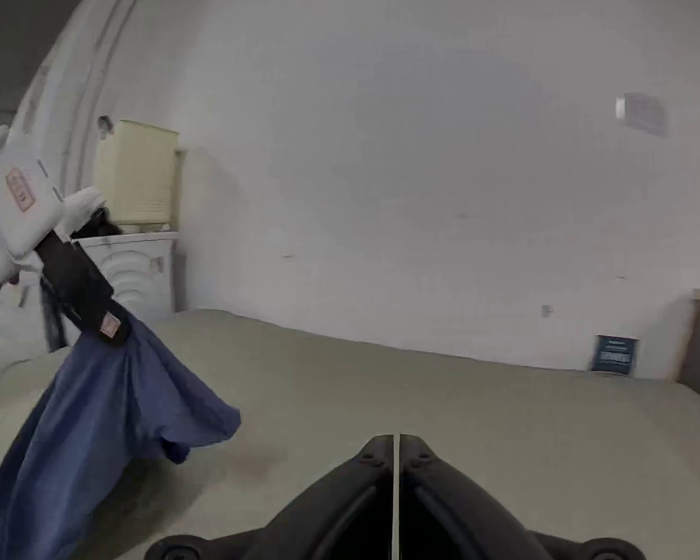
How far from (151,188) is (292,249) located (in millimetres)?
782

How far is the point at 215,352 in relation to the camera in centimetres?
86.6

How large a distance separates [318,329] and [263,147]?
0.78 metres

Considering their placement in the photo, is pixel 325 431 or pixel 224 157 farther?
pixel 224 157

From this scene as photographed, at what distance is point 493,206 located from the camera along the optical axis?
2.953 ft

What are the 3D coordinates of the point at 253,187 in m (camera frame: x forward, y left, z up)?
(1.229, 0.413, 0.389)

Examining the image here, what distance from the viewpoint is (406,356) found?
93.2 cm

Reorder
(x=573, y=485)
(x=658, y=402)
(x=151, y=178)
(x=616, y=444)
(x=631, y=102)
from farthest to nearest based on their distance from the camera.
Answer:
1. (x=151, y=178)
2. (x=631, y=102)
3. (x=658, y=402)
4. (x=616, y=444)
5. (x=573, y=485)

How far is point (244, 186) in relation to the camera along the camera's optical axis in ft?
4.09

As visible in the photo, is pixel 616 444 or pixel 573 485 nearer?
pixel 573 485

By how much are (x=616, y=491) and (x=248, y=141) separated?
1.59 metres

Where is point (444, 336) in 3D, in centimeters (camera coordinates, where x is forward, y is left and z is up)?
(100.0, -32.1, -19.4)

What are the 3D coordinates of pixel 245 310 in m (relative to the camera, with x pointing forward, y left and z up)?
(1.305, 0.463, -0.126)

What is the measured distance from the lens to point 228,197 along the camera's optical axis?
4.218 ft

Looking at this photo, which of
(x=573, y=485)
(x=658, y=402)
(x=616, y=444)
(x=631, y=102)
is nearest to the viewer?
(x=573, y=485)

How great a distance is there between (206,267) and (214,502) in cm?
121.3

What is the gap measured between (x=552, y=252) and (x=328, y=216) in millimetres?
793

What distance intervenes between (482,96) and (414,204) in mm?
458

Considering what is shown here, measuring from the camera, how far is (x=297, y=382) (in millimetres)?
718

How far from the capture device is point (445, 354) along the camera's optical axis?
95.2 cm

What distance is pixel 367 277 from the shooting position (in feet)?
3.56

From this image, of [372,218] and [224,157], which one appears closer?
[372,218]

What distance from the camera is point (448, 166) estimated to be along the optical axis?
3.081 feet
